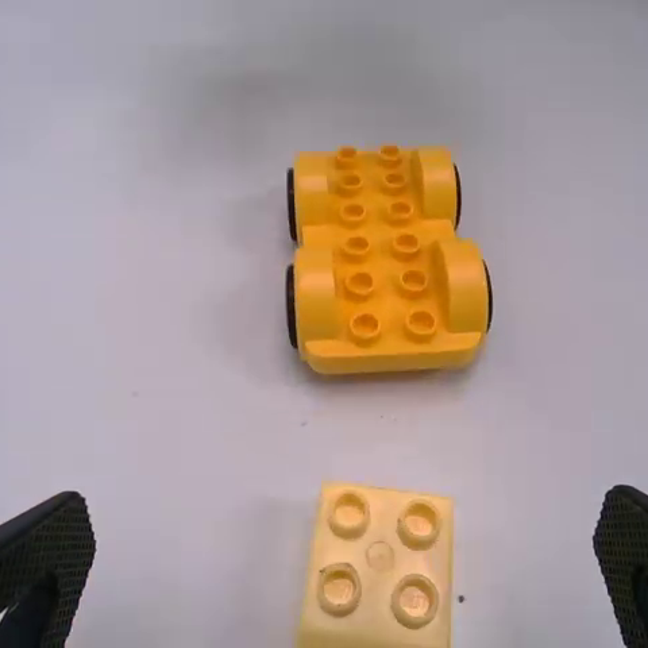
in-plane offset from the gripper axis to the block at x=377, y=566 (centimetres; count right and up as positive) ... (0.7, -2.6)
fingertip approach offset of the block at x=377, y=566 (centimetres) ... 1.2
